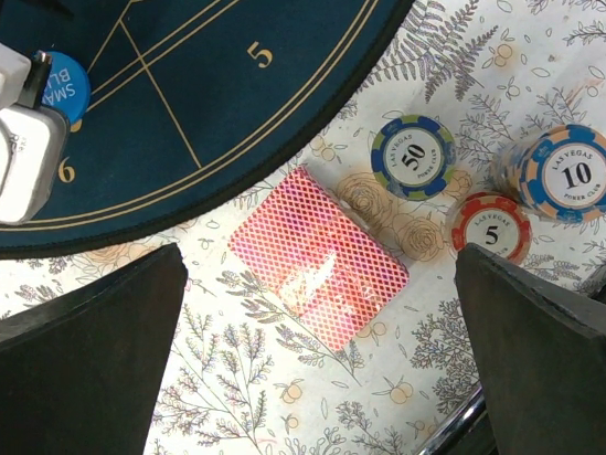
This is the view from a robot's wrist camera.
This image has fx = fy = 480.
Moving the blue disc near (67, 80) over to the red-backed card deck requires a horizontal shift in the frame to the right.
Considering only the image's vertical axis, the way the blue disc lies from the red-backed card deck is up.
